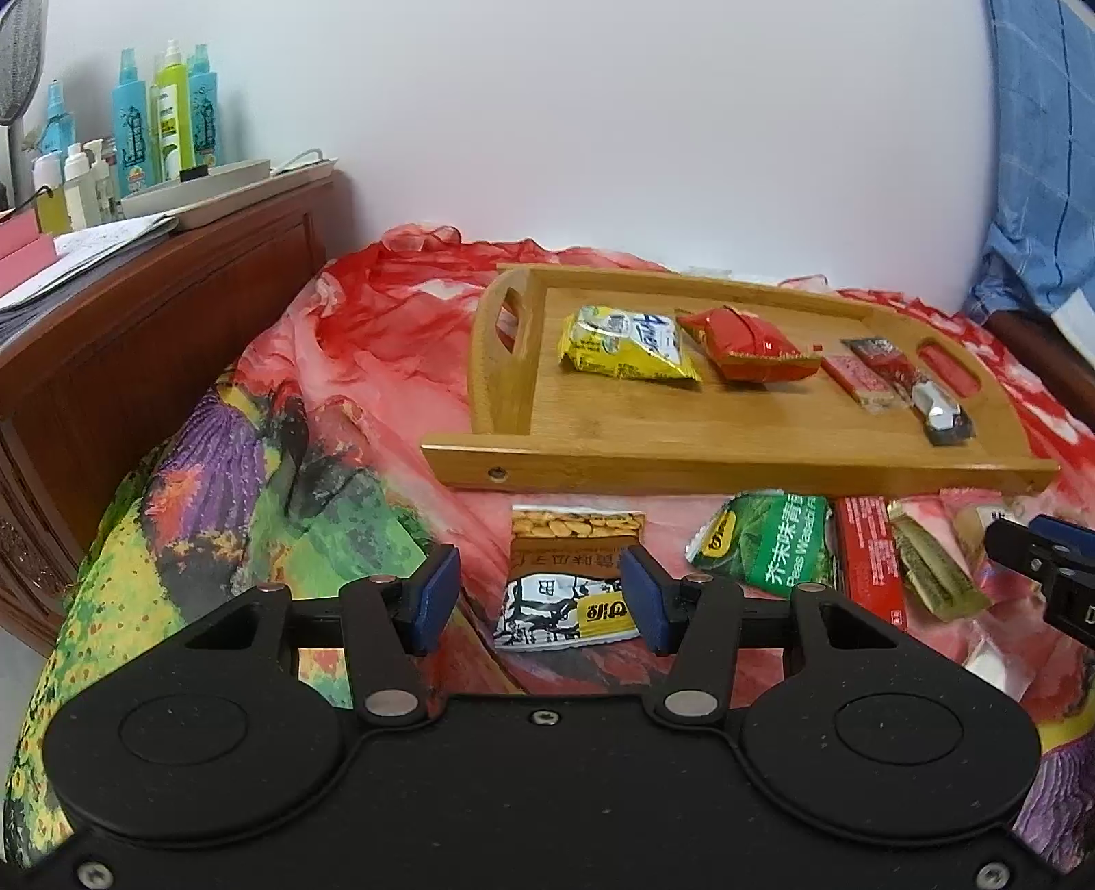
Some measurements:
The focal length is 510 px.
[INFO] the green wasabi-pea packet located at [774, 541] vs the wooden headboard located at [137, 330] farther: wooden headboard
[INFO] the red packet located at [749, 341] vs the peanut packet located at [568, 589] farther: red packet
[INFO] the red box located at [870, 561] vs the yellow packet located at [627, 341] farther: yellow packet
[INFO] the coffee stick located at [918, 389] vs the wooden tray located at [684, 465] farther: coffee stick
[INFO] the small red-and-white packet located at [856, 378] depth estimate (centimetres): 30
